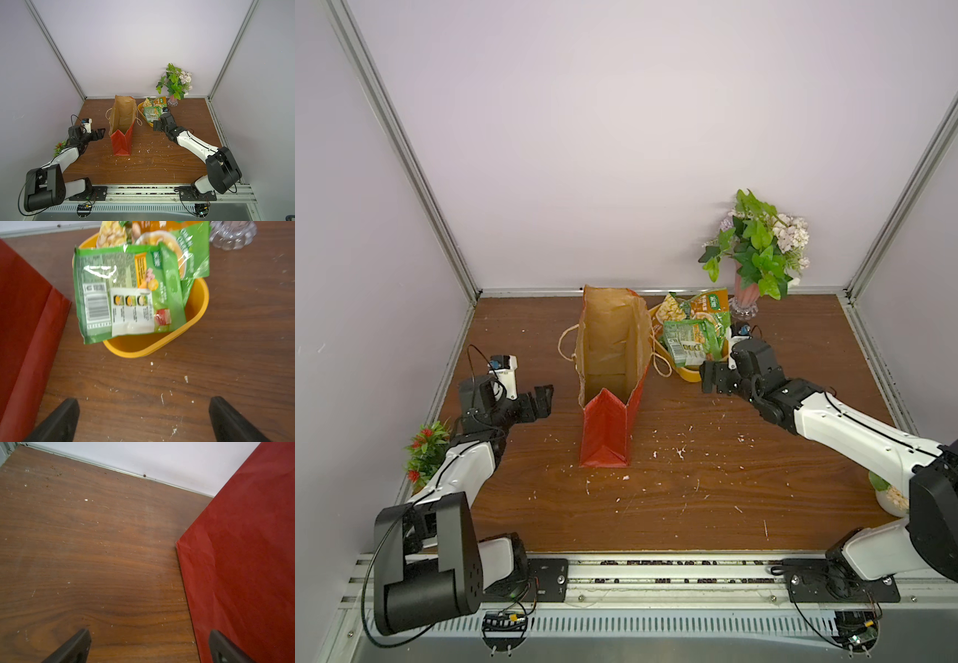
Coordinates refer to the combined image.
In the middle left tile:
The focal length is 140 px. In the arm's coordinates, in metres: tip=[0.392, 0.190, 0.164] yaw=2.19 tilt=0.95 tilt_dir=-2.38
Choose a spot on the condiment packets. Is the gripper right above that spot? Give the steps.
Condiment packets: pixel (127, 291)
Going straight down, the gripper lands at: (153, 399)
Offset right in the image ≈ -0.025 m
Offset up in the image ≈ 0.131 m
Image right, in the arm's axes = (cos(yaw), sin(yaw)) = (cos(2.19), sin(2.19)) = (-0.580, 0.814)
Image up, in the arm's axes = (-sin(yaw), cos(yaw)) = (-0.814, -0.580)
Move = offset right × image right + offset up × image up = -0.025 × (-0.580, 0.814) + 0.131 × (-0.814, -0.580) = (-0.092, -0.096) m
Goal = tip + move = (0.392, 0.190) + (-0.092, -0.096) = (0.300, 0.094) m
Length of the move = √((-0.092)² + (-0.096)²) = 0.133 m
Lined up (within 0.02 m)? 0.133 ≥ 0.02, so no
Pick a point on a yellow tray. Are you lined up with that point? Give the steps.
Yellow tray: pixel (200, 298)
Going straight down, the gripper lands at: (153, 399)
Offset right in the image ≈ 0.080 m
Offset up in the image ≈ 0.128 m
Image right, in the arm's axes = (cos(yaw), sin(yaw)) = (cos(2.19), sin(2.19)) = (-0.580, 0.814)
Image up, in the arm's axes = (-sin(yaw), cos(yaw)) = (-0.814, -0.580)
Move = offset right × image right + offset up × image up = 0.080 × (-0.580, 0.814) + 0.128 × (-0.814, -0.580) = (-0.151, -0.009) m
Goal = tip + move = (0.392, 0.190) + (-0.151, -0.009) = (0.241, 0.181) m
Length of the move = √((-0.151)² + (-0.009)²) = 0.151 m
Lined up (within 0.02 m)? 0.151 ≥ 0.02, so no
